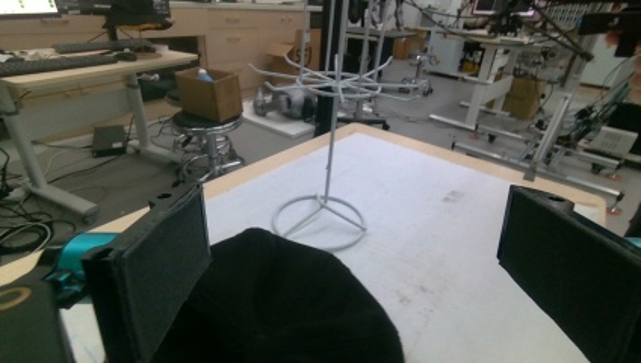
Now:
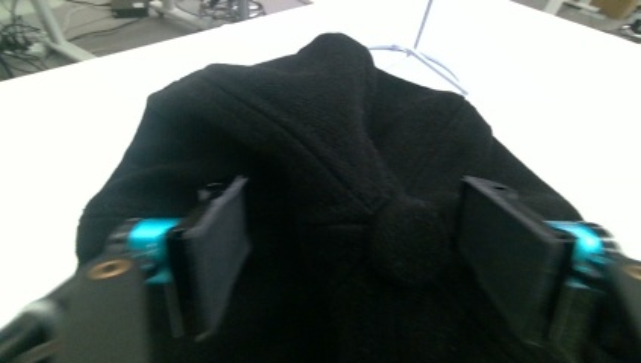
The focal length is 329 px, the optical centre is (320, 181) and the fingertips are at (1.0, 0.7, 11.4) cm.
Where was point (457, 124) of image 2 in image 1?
[321, 276]
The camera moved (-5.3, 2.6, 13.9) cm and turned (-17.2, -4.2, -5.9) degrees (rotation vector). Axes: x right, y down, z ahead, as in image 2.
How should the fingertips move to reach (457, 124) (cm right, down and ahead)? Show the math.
Match in image 1: (321, 276)
Lens distortion: small
Without the rotation = (321, 276) rotated by (17.2, 4.2, 5.9) degrees = (340, 176)
Shift in x = 340 - 457 = -117 px
Pixels from centre = 340 - 320 = 20 px
Depth = (focal length * move right - pixels from centre * move ahead) / shift = (329 * (-5.3) - 20 * 13.9) / (-117) = (-1743.7 - 278) / (-117) = -2021.7 / (-117) = 17.3 cm
Right of the camera = (x - centre x) * depth / focal length = (457 - 320) * 17.3 / 329 = 7.2 cm
Down from the camera = (y - centre y) * depth / focal length = (124 - 181) * 17.3 / 329 = -3.0 cm
Offset = (right, down, depth) - fingertips = (7.2, -3.0, 17.3) - (1.0, 0.7, 11.4) = (6.2, -3.7, 5.9) cm
Between the fingers? no
